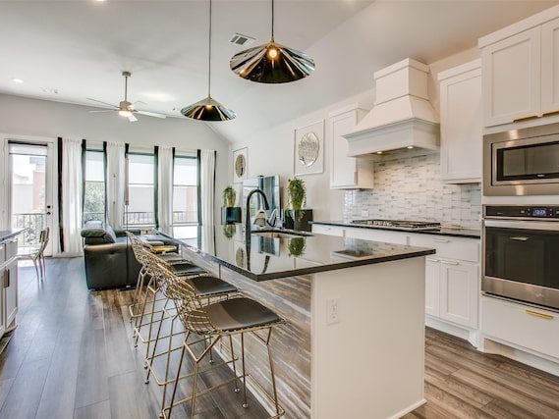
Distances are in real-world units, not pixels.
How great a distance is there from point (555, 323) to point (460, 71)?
2.29 m

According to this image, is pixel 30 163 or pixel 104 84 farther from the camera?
pixel 30 163

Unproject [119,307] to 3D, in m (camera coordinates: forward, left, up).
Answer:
(3.91, 1.88, -1.16)

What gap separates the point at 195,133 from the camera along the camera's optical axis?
874 cm

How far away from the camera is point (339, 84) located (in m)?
4.83

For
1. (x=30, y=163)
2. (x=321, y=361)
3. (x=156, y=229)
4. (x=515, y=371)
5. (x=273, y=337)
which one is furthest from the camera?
(x=30, y=163)

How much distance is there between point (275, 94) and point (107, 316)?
4.40 metres

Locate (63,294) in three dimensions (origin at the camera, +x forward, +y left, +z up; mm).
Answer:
(4453, 2879, -1141)

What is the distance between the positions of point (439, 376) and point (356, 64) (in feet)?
12.2

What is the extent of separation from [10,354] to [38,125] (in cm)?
621

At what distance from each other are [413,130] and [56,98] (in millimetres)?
7367

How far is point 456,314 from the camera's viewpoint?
9.46ft

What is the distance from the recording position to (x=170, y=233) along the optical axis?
119 inches

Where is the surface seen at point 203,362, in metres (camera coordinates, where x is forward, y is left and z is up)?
(2.54, 0.58, -1.18)

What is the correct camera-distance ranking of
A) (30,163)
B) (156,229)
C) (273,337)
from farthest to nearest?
(30,163) > (156,229) > (273,337)

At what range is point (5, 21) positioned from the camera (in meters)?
4.07

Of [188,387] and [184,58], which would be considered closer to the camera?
[188,387]

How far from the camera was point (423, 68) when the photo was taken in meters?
3.72

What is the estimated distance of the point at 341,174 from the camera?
4697 millimetres

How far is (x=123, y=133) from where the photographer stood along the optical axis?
7.95 m

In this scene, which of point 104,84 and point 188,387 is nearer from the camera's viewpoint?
point 188,387

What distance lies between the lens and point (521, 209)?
237 centimetres

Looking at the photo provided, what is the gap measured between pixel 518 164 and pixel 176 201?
7.72 metres
